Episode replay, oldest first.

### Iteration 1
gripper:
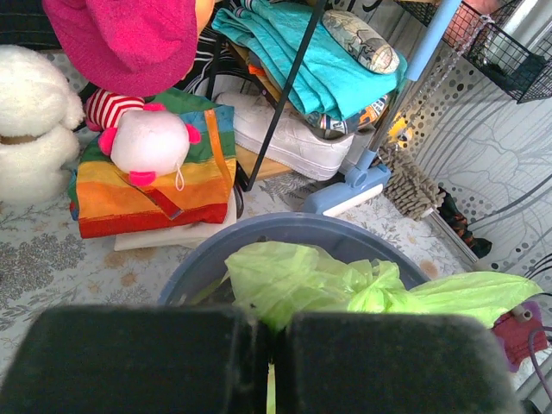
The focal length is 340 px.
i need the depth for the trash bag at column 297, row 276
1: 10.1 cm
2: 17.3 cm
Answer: 1
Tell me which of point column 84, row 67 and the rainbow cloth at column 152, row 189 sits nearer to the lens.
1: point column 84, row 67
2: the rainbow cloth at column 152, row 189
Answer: 1

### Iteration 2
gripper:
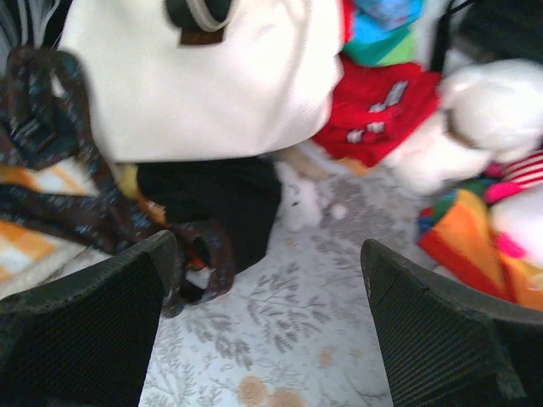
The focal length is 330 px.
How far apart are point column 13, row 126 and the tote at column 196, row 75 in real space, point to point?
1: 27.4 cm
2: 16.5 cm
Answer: 2
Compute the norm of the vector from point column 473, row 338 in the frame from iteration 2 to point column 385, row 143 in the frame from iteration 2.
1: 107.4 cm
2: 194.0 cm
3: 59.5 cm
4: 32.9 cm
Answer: 4
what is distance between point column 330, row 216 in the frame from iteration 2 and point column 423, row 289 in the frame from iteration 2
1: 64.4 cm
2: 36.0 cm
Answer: 2
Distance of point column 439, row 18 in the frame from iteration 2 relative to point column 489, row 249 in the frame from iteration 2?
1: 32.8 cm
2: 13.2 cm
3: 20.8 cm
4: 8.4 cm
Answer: 1
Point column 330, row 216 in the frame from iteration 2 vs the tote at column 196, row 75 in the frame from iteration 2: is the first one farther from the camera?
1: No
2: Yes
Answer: 2
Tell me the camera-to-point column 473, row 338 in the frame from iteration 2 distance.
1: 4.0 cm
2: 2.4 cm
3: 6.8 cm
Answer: 3
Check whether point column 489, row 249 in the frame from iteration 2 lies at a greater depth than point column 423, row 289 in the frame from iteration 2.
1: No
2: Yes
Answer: 2
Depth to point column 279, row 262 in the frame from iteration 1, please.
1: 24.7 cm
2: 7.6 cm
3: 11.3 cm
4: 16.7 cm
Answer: 3
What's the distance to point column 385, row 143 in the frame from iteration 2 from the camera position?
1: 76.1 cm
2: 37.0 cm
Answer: 2
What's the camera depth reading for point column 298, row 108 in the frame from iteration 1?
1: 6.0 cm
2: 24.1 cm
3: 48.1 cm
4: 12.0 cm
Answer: 3
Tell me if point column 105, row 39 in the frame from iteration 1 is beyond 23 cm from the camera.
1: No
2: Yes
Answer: 2
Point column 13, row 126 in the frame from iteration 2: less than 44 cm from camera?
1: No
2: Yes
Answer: 2
